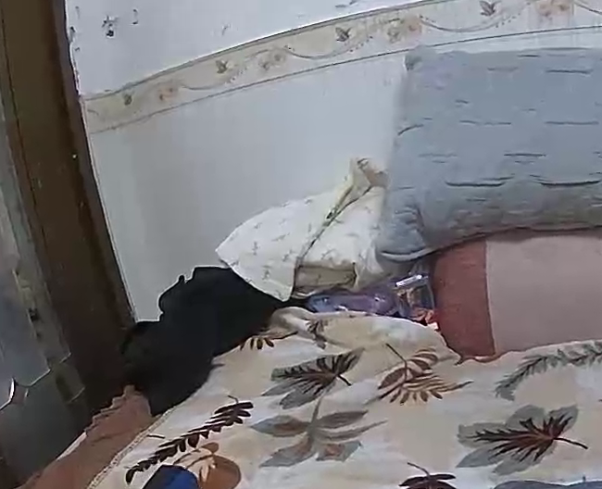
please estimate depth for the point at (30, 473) approx. 1.110 m
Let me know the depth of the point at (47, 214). approx. 1.274 m
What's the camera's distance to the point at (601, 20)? approx. 0.913 m
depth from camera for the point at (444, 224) approx. 0.867 m
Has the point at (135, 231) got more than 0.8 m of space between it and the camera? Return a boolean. true
